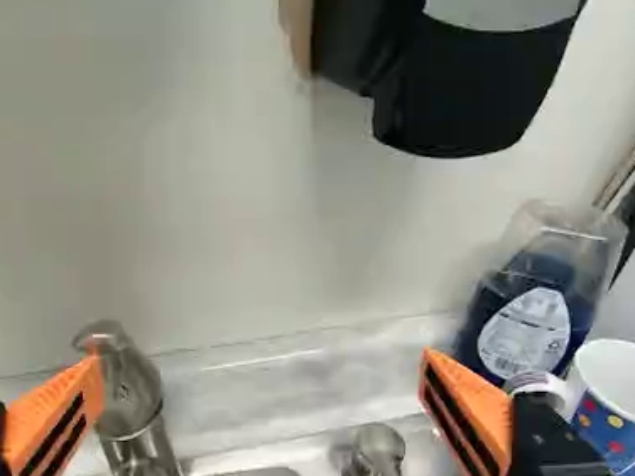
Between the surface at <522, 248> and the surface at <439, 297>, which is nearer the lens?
The surface at <522, 248> is nearer.
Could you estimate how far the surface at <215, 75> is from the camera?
Estimated at 256 millimeters.
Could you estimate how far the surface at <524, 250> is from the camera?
I'd estimate 350 millimeters.
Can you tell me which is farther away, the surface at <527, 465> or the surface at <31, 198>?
I think the surface at <31, 198>.
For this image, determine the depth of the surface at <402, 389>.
The camera is 448 millimeters from the surface at <402, 389>.
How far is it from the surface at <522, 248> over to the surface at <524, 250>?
The distance is about 2 millimeters.
